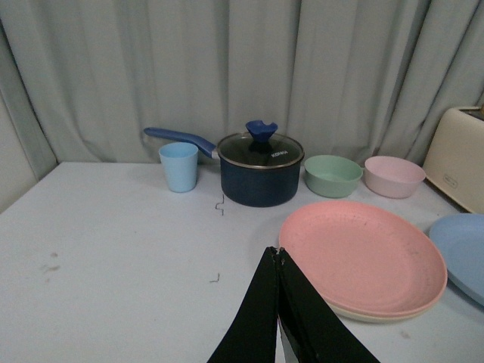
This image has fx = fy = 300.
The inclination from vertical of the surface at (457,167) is 3 degrees.
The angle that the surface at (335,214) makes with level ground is 41 degrees.
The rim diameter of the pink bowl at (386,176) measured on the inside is 11.9 centimeters.
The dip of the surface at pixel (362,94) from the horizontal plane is 85 degrees.
